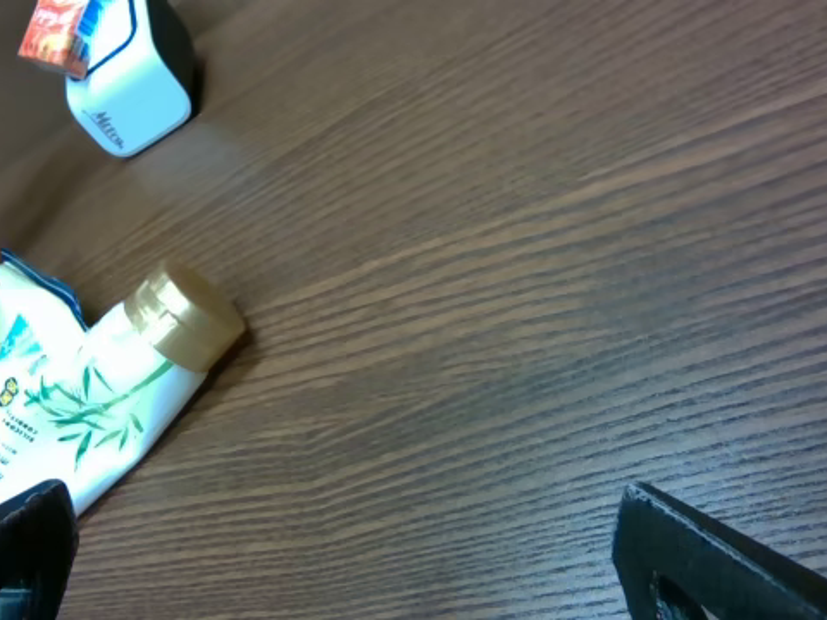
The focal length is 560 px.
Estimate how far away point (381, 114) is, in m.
0.302
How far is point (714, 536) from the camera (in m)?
0.072
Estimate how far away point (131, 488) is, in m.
0.249
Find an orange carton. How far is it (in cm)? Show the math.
Position in the image: (64, 33)
Opposite edges: (27, 27), (88, 39)
Apparent size = sqrt((88 - 27)**2 + (39 - 27)**2) = 62 px
True size ~ 4.8 cm
Distance = focal length * true size / apparent size = 560 * 4.8 / 62 = 43.4 cm
